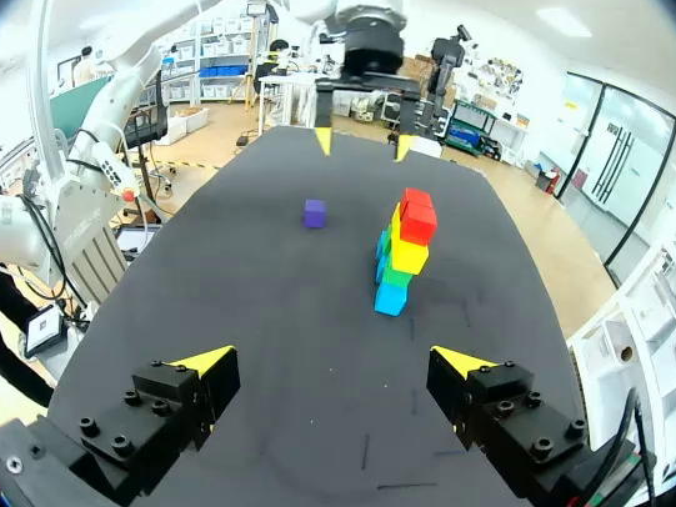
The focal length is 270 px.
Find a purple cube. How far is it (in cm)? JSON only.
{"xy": [314, 207], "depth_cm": 38.4}
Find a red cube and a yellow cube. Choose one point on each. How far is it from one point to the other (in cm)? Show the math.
Red cube: at (419, 220), depth: about 24.8 cm
Yellow cube: at (407, 257), depth: about 26.4 cm
Gap across the image: about 3.7 cm
Depth gap = 26.4 - 24.8 = 1.6 cm
Total distance = sqrt(gap across the image^2 + depth gap^2) = sqrt(3.7^2 + 1.6^2) = 4.0 cm
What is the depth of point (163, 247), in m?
0.32
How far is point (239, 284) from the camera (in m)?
0.30
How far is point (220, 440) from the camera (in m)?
0.17
